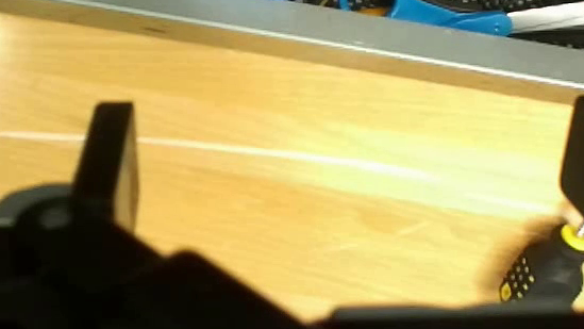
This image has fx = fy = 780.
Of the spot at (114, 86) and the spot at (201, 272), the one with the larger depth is the spot at (114, 86).
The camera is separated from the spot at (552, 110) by 481 millimeters.
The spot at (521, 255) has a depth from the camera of 536 millimeters.
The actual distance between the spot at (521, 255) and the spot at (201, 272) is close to 473 millimeters.
